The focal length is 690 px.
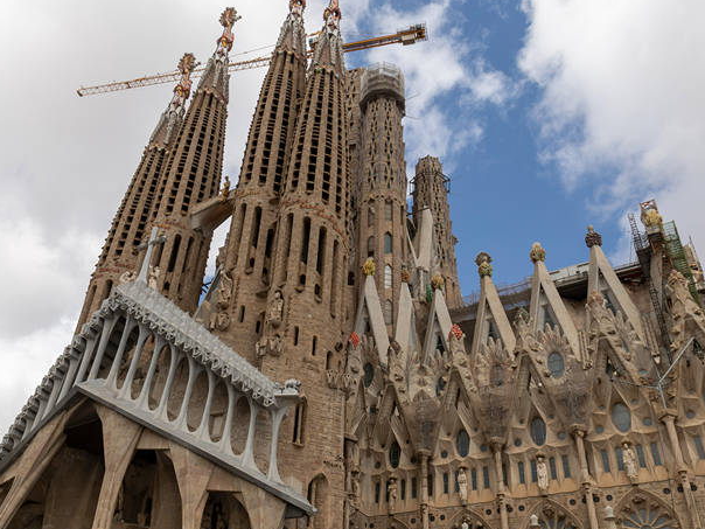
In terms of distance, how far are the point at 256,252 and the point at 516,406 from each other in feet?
47.4

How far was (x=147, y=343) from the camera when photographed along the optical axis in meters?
29.0

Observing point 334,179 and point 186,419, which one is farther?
point 334,179

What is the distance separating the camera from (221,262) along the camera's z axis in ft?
126

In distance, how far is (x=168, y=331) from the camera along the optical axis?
24.7 m

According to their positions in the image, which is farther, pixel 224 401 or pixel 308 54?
pixel 308 54

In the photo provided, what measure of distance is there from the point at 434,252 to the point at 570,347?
74.1 feet

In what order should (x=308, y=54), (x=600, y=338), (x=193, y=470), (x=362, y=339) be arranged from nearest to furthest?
(x=193, y=470)
(x=600, y=338)
(x=362, y=339)
(x=308, y=54)

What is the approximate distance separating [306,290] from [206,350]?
23.6ft

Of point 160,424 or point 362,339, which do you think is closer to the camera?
point 160,424

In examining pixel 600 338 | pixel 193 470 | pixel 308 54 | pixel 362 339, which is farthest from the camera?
pixel 308 54

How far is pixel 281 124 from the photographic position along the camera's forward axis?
40657mm

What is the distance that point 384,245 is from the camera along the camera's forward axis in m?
46.0

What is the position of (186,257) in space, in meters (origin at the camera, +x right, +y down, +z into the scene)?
(-9.84, -0.39, 40.74)

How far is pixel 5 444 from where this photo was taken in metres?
26.8

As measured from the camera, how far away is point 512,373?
29013 millimetres

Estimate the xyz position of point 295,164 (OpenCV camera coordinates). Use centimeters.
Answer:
(-298, -520, 3631)

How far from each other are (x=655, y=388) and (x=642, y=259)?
12924 millimetres

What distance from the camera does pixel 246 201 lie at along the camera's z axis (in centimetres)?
3630

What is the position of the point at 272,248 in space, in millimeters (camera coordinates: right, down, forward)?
(-4039, -797, 34733)

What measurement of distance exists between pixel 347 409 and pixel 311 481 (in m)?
4.82

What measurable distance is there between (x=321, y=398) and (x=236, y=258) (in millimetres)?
9300

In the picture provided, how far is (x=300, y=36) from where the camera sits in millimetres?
48099
